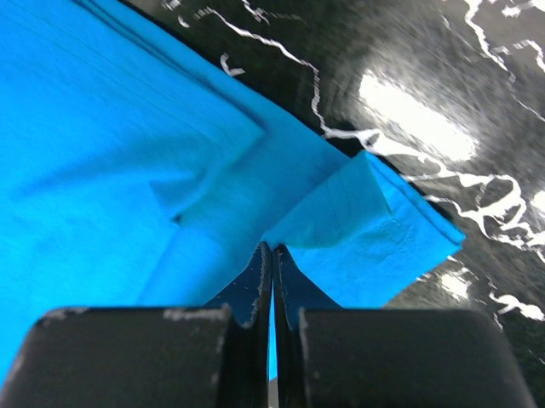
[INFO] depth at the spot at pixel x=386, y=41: 124 millimeters
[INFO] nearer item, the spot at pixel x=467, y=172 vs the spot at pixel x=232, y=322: the spot at pixel x=232, y=322
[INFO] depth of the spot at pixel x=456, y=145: 141 millimeters
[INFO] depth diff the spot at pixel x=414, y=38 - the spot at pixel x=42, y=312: -105 millimeters
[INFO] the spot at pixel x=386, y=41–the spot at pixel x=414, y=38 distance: 10 millimeters
